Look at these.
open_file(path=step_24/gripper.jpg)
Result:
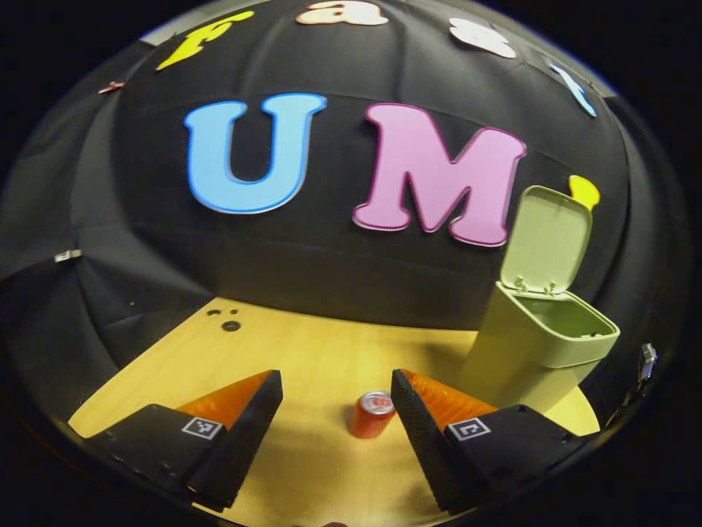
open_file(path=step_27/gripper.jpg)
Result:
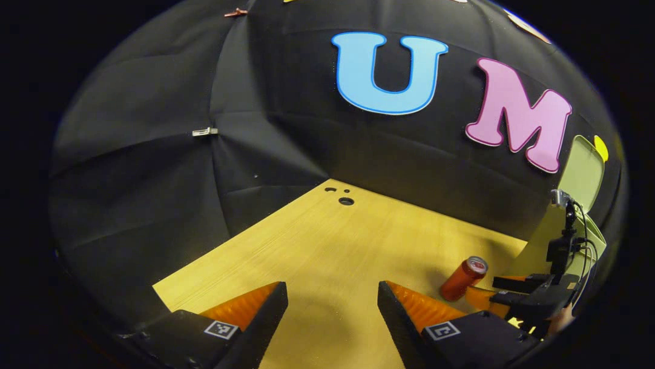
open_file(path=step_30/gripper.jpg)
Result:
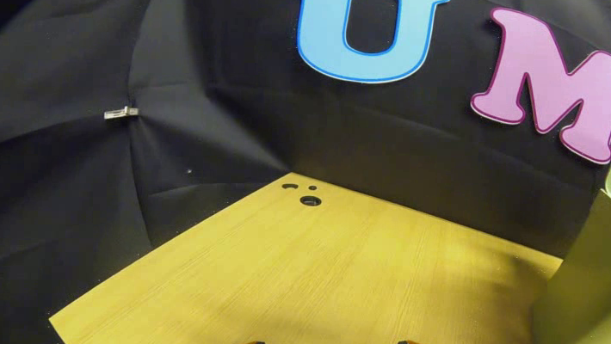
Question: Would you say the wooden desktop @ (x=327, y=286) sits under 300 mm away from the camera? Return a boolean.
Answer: False

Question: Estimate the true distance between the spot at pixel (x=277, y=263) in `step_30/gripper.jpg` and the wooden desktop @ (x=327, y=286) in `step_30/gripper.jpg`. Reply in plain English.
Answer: approx 100 mm

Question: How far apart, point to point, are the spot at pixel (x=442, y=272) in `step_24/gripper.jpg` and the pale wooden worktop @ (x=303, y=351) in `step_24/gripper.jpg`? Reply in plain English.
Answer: Roughly 386 mm in a straight line.

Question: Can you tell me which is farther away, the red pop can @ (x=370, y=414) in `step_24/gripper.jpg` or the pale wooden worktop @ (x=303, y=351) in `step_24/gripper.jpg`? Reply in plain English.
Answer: The more distant is the pale wooden worktop.

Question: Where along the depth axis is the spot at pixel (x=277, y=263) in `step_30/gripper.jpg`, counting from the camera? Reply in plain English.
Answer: Estimated at 446 mm.

